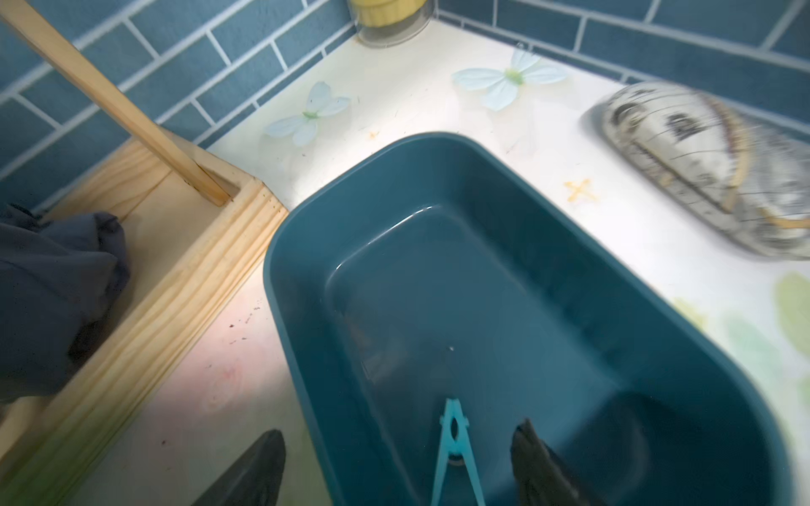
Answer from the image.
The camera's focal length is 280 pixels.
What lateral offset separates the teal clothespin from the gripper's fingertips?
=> 1.4 inches to the right
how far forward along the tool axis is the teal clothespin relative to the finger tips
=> about 1.6 inches
